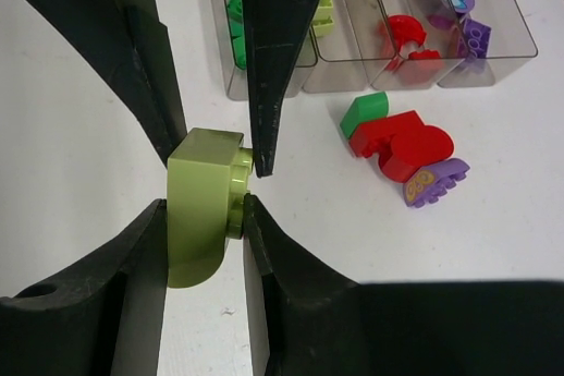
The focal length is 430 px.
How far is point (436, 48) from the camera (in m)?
0.477
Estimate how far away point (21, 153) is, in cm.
38.8
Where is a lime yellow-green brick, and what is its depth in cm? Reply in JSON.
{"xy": [209, 167], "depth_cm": 13.1}
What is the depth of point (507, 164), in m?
0.447
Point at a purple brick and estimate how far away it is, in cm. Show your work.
Position in the image: (431, 183)
Edge pixels: (406, 204), (458, 159)
Apparent size = √((458 − 406)² + (204 − 159)²) = 69 px
Physical size ≈ 6.3 cm
Distance from the camera = focal length × physical size ÷ apparent size = 430 × 6.3 ÷ 69 = 39.3 cm
